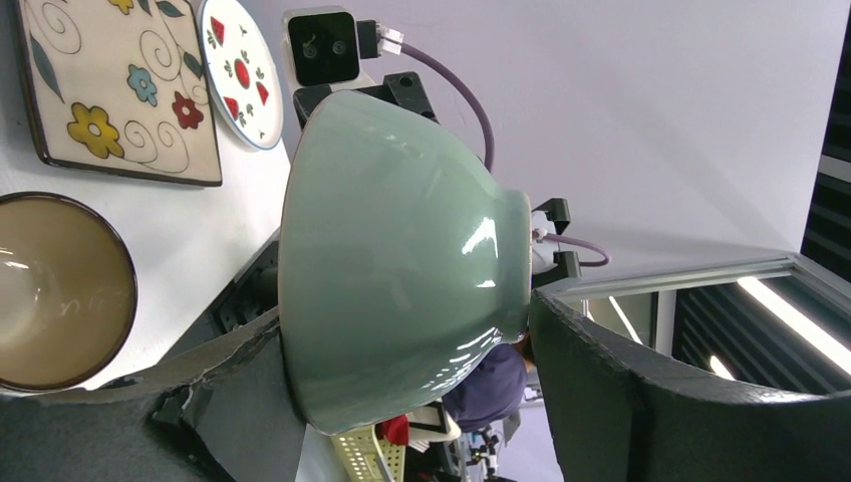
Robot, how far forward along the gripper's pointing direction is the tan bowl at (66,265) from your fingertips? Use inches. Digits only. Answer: 3.3
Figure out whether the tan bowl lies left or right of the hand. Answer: left
